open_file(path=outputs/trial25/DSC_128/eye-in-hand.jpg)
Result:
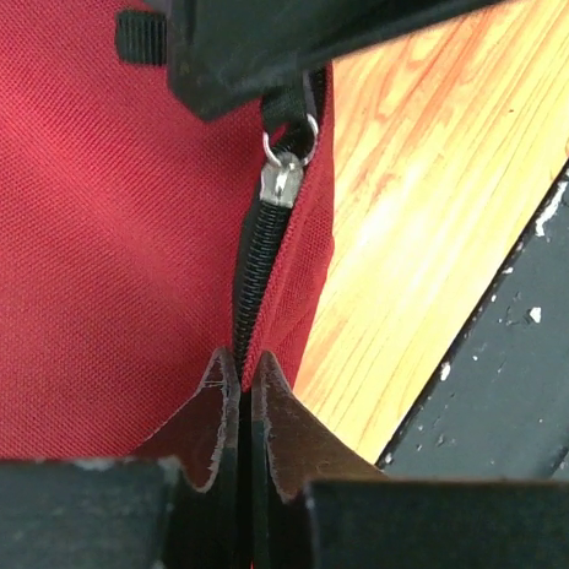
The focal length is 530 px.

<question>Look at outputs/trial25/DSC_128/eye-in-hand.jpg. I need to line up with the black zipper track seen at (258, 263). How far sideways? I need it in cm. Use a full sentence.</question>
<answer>Seen from the wrist camera, the black zipper track seen at (258, 263) is offset from the fingertips by 0.3 cm to the right.</answer>
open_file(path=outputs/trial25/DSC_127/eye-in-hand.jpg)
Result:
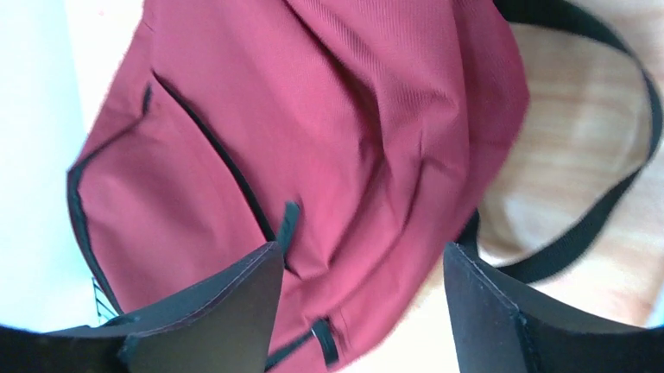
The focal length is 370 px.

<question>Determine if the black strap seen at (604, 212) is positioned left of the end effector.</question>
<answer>No.</answer>
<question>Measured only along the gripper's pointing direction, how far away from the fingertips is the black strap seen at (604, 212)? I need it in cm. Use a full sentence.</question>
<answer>Projected onto the approach axis, the distance from the fingertips to the black strap seen at (604, 212) comes to 3.3 cm.</answer>
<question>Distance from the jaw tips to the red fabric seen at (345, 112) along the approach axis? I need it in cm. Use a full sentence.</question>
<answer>For the fingertips to be even with the red fabric seen at (345, 112), the arm must advance 7.5 cm.</answer>
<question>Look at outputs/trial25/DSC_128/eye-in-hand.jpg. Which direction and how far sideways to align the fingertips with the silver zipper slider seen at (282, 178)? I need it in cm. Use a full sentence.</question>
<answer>To line the gripper up with the silver zipper slider seen at (282, 178), it needs to move 0.9 cm to the right.</answer>
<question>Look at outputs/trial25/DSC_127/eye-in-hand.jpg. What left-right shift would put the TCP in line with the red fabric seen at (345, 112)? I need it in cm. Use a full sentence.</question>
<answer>The left-right offset of the red fabric seen at (345, 112) with respect to the end effector is 0.3 cm to the left.</answer>
